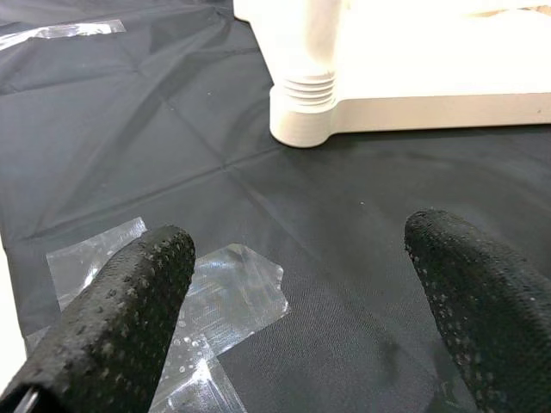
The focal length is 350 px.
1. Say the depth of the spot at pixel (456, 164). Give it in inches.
Close to 10.8in.
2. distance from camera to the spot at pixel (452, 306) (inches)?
The depth is 3.1in.
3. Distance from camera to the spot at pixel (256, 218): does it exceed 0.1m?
Yes.
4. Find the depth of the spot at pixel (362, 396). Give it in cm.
Estimated at 14.9cm.
